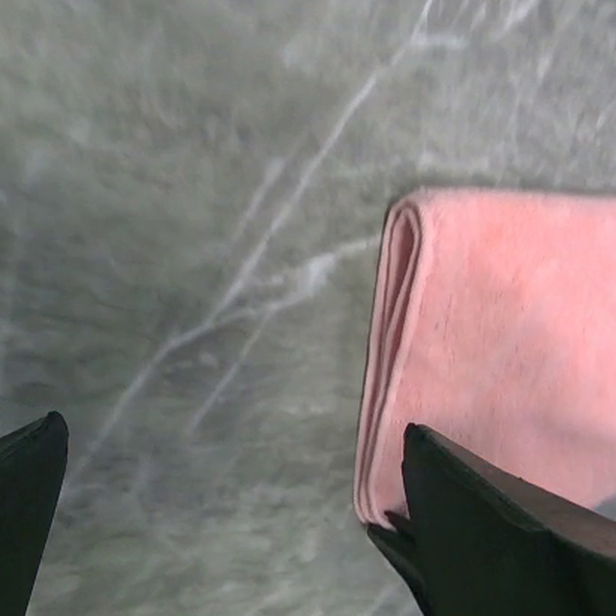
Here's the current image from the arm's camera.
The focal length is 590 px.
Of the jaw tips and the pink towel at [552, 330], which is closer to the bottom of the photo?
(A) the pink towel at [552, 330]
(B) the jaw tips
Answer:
(B) the jaw tips
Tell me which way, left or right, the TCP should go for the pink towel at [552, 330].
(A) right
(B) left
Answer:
(A) right
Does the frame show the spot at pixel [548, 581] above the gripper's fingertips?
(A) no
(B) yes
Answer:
(A) no
